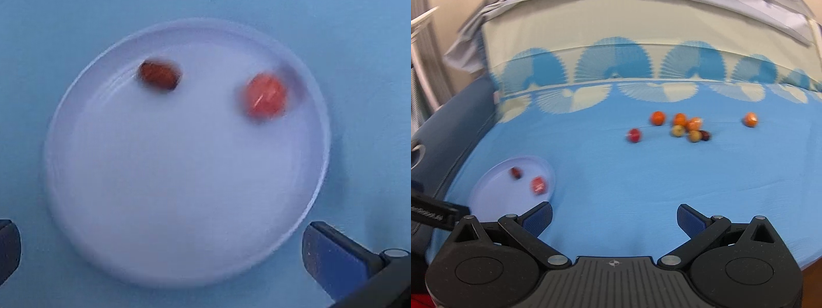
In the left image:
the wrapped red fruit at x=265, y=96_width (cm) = 3.2
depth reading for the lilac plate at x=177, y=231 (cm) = 28.1
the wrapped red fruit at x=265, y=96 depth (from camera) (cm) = 29.1
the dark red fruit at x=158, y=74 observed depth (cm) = 32.6
